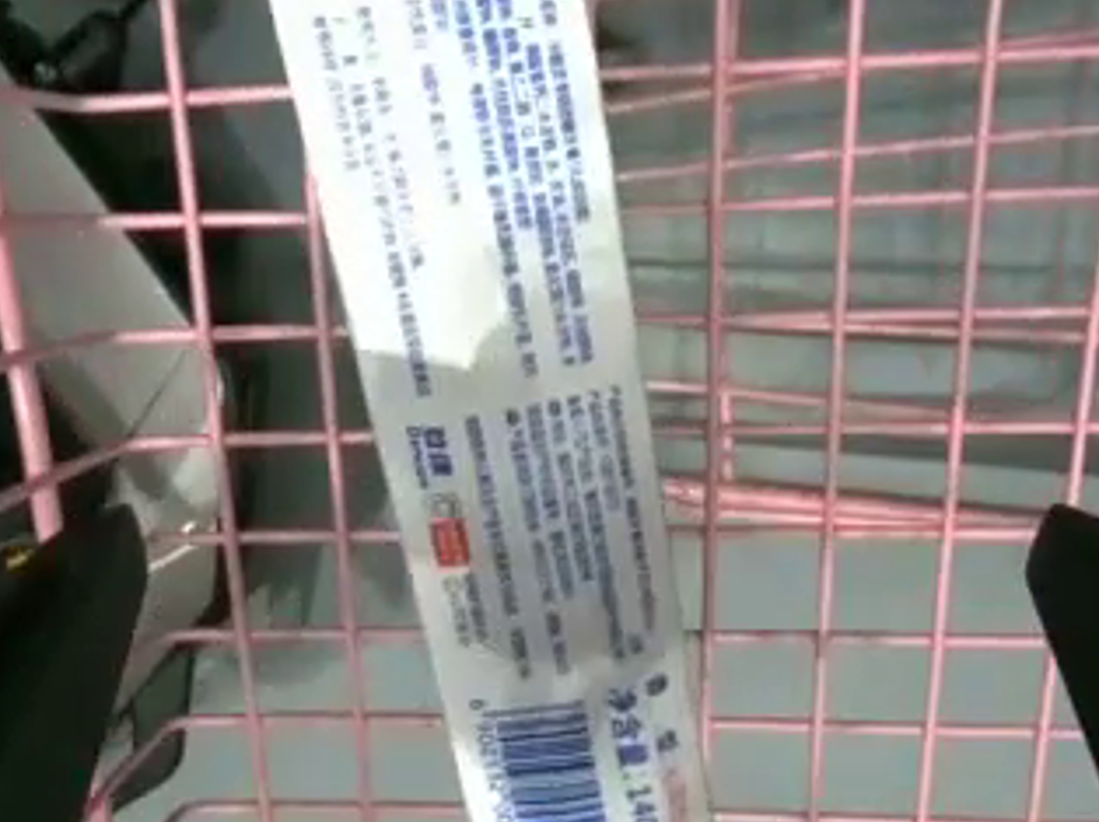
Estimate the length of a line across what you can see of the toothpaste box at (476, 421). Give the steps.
Actual size ≈ 3.9 cm
Edge pixels: (380, 444), (643, 382)
Size in the image = √((643 − 380)² + (444 − 382)²) = 270 px
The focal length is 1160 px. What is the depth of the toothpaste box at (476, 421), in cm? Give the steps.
Depth = focal length × actual size ÷ size in the image = 1160 × 3.9 ÷ 270 = 16.8 cm
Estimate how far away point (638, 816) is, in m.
0.189
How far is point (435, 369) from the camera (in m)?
0.164
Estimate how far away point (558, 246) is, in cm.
15.9
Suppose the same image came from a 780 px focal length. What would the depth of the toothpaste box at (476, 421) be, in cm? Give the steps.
Depth = focal length × actual size ÷ size in the image = 780 × 3.9 ÷ 270 = 11.3 cm
